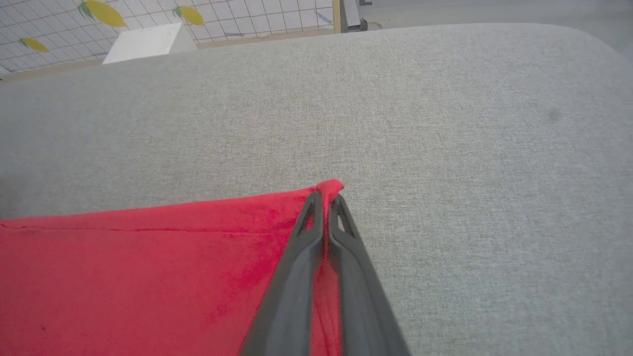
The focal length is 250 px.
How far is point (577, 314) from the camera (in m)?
0.139
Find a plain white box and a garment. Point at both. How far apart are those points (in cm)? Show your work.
Plain white box: pixel (159, 40), depth ≈ 69.7 cm
Garment: pixel (135, 282), depth ≈ 16.0 cm
Difference across the image ≈ 58.2 cm
Depth difference = 69.7 - 16.0 = 53.7 cm
Straight-line distance = √(difference across the image² + depth difference²) = √(58.2² + 53.7²) = 79.2 cm
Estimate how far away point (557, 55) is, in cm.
23.9
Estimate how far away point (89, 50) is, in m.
0.802
